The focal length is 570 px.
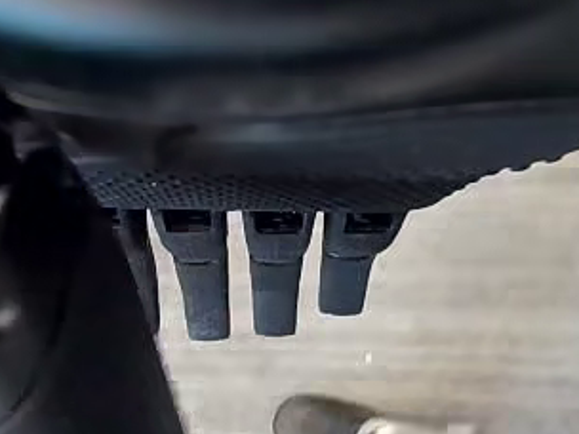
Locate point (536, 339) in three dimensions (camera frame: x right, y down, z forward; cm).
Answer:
(25.9, 13.1, 61.1)

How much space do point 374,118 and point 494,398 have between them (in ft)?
2.011

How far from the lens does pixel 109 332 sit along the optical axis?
0.055m

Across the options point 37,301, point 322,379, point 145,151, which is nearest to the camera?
point 37,301

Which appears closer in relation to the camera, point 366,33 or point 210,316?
point 366,33

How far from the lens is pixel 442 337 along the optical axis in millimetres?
634

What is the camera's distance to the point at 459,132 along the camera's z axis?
6.9 centimetres

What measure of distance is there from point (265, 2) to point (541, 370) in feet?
2.087

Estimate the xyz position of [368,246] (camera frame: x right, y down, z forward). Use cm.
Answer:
(1.9, 0.7, 14.0)

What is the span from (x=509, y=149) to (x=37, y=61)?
5.4cm

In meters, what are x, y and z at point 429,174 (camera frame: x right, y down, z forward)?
(0.018, -0.005, 0.079)

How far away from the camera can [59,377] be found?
48 millimetres

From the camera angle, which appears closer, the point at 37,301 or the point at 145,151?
the point at 37,301

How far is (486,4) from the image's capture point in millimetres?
54

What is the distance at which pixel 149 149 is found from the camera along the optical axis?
68 millimetres

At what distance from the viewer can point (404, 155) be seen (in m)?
0.072

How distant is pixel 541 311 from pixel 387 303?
0.526 ft

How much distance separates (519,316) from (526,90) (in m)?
0.611

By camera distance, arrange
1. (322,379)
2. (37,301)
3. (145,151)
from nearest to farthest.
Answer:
(37,301), (145,151), (322,379)

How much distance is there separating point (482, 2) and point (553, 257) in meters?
0.635

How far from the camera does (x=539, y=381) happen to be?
59.8cm

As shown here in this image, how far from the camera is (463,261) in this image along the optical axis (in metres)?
0.651
